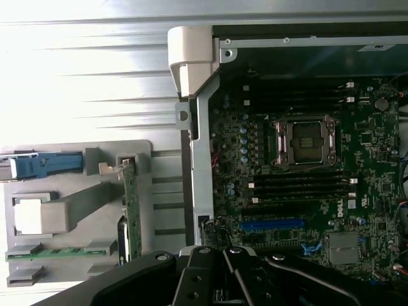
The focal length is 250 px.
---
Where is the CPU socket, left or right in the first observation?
right
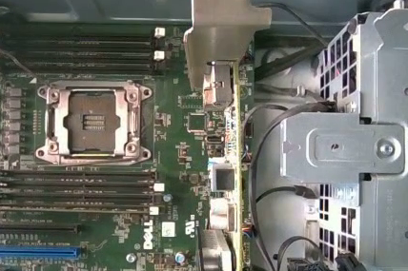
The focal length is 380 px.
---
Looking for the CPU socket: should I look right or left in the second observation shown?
left
